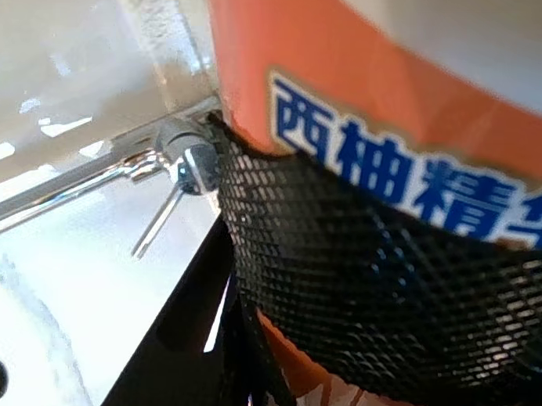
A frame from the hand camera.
<question>Out of pixel <81, 241> and pixel <175, 149>, which one is the farther away?</question>
<answer>My answer is pixel <81, 241>.</answer>
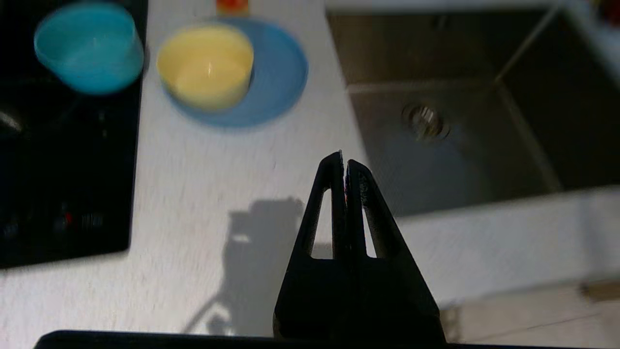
<question>Out of pixel <69, 82> and pixel <101, 270>, which one is the farther away?</question>
<answer>My answer is pixel <69, 82>.</answer>
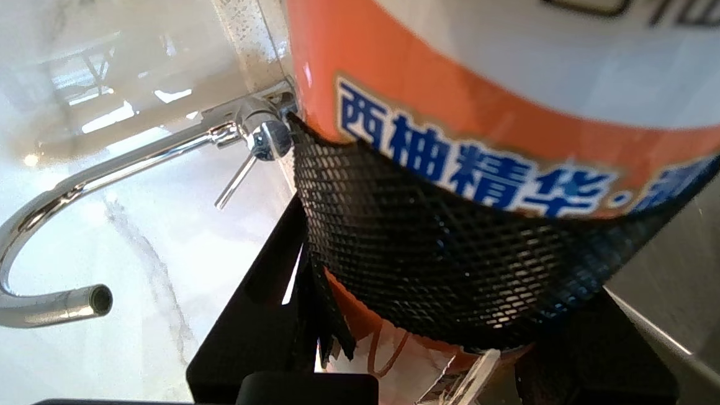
<question>Out of pixel <263, 204> and pixel <187, 132>, which one is the farther away?</question>
<answer>My answer is pixel <263, 204>.</answer>
